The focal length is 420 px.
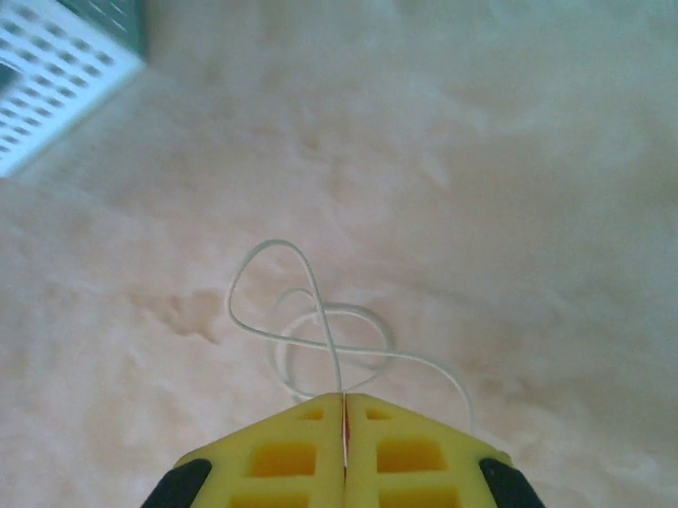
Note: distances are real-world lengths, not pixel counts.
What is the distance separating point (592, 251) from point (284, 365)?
13.2cm

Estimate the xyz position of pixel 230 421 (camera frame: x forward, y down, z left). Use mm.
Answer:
(199, 78, 52)

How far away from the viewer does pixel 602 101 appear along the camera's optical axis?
14.8 cm

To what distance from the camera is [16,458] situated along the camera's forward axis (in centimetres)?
27.7

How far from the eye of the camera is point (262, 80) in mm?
234

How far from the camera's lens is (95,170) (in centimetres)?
29.9

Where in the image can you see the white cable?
[331,333]

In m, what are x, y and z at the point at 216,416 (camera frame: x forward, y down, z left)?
(0.203, 0.077, 0.060)

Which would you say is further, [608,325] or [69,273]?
[69,273]

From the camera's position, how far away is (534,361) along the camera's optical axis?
14.2 cm

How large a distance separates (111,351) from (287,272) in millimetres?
134

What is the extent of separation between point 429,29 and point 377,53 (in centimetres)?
2.6

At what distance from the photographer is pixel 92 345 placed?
0.858 feet

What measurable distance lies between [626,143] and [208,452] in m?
0.158

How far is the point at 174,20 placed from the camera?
28.8 centimetres

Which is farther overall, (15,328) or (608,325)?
(15,328)

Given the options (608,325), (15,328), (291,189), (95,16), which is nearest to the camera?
(608,325)

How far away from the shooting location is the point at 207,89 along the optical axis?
0.839 ft
